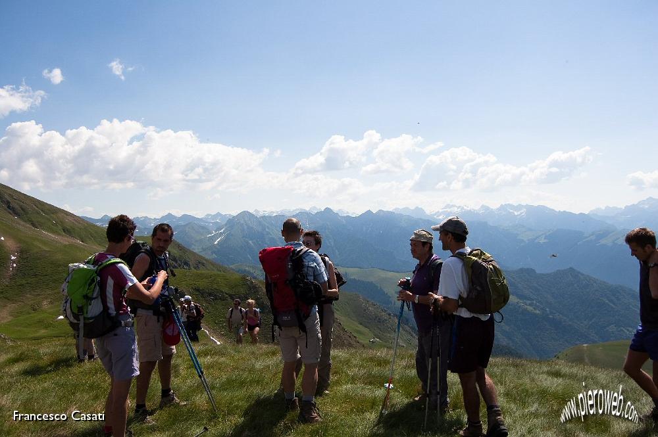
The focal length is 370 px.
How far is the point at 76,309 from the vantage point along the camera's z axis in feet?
17.4

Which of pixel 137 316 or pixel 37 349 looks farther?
pixel 37 349

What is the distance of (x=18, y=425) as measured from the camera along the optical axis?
6633 mm

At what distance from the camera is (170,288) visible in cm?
681

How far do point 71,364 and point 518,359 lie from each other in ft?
48.0

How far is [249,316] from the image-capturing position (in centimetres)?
1808

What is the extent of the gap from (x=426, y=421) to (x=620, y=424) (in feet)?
11.5

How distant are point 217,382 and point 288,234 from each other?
14.4 ft

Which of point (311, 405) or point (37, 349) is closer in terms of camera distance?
point (311, 405)

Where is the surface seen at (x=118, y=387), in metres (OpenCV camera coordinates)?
(-3.21, 2.57, 5.62)

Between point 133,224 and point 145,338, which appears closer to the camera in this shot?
point 133,224

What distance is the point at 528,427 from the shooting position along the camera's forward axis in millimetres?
6406

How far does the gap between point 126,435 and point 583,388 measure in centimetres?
976

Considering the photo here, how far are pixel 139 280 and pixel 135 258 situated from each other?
17.9 inches

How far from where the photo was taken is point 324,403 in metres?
7.54

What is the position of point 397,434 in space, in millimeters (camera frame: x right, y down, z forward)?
(1148, 3602, 6160)

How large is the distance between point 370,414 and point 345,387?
1452 millimetres

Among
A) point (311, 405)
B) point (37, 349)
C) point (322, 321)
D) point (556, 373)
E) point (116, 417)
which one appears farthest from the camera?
point (37, 349)

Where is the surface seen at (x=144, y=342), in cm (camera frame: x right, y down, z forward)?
(-355, 239, 710)

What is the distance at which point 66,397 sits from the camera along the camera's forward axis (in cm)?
808

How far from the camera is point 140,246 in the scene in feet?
23.1

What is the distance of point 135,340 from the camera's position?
5703 millimetres

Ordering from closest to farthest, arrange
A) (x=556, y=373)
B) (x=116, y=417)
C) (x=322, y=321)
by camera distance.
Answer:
(x=116, y=417)
(x=322, y=321)
(x=556, y=373)
